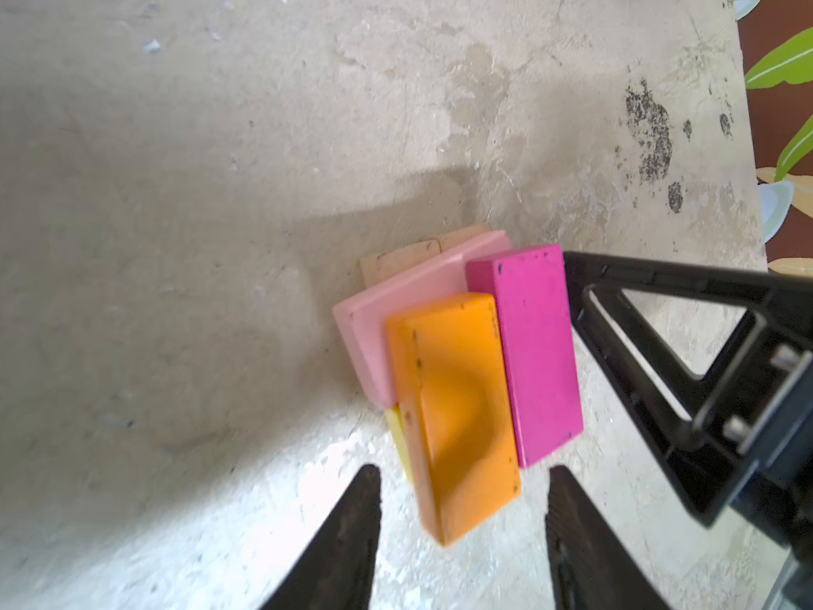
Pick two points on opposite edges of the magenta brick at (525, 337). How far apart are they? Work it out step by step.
Actual span: about 6.1 cm
Edges: (512, 251), (544, 457)
Apparent span = sqrt((544 - 512)^2 + (457 - 251)^2) = 208 px
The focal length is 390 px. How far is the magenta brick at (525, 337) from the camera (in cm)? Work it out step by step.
Depth = focal length * actual span / apparent span = 390 * 6.1 / 208 = 11.4 cm
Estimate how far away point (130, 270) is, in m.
0.10
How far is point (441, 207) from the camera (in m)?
0.15
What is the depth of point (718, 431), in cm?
10.4
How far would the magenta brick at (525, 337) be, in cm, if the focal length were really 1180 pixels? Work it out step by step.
Depth = focal length * actual span / apparent span = 1180 * 6.1 / 208 = 34.6 cm
